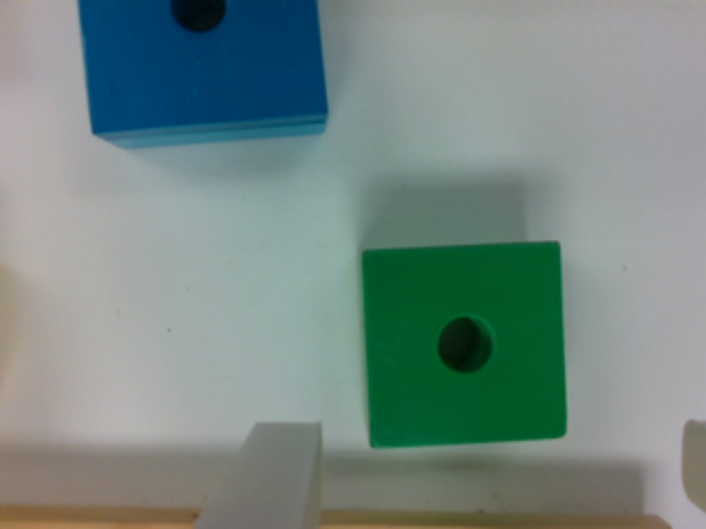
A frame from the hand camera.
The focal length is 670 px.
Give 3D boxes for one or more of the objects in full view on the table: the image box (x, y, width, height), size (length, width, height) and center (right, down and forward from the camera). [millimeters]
green square block: [362, 242, 205, 205]; [59, 59, 31]; [33, 24, 218] mm

